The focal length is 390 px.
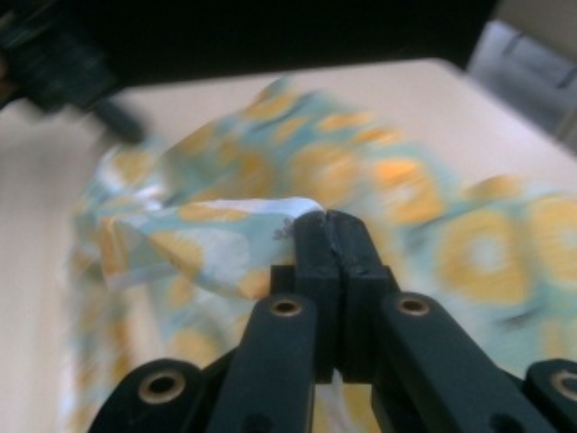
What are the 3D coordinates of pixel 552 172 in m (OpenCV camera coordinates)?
(0.287, -0.048, 0.423)

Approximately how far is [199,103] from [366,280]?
1.353 feet

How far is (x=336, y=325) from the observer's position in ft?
0.257

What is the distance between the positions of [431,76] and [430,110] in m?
0.099

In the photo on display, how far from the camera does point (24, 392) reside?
0.723 ft

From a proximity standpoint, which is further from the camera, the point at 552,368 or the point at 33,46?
the point at 33,46

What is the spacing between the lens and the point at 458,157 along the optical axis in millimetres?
423

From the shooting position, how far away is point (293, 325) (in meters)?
0.065

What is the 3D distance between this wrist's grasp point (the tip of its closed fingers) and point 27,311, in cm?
23.5

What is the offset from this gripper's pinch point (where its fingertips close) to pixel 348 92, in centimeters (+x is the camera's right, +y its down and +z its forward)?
(6.9, -16.4, 38.7)

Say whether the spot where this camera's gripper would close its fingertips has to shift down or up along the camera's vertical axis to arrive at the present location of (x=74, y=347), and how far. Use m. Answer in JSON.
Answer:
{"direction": "down", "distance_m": 0.074}

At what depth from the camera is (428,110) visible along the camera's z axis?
48.8 cm

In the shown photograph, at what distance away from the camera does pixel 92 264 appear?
0.907 feet

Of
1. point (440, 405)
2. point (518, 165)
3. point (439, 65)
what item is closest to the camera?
point (440, 405)

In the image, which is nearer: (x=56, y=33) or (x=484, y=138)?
(x=56, y=33)

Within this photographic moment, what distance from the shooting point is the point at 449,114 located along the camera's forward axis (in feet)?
1.596

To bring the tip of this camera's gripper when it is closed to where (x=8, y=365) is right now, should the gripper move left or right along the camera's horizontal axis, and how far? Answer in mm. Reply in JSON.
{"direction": "left", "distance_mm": 174}

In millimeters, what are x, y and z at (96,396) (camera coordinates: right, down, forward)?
(-110, 103, 223)

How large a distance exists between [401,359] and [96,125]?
284 mm

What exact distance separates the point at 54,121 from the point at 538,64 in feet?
8.154

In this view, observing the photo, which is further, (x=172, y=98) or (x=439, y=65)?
(x=439, y=65)

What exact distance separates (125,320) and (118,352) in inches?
0.82

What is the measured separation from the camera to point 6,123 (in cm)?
38.7

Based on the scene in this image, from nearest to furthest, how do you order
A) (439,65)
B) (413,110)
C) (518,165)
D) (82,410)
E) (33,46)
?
(82,410) → (33,46) → (518,165) → (413,110) → (439,65)

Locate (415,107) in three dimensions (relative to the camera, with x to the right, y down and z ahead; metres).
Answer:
(0.159, -0.137, 0.490)

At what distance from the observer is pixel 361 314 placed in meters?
0.077
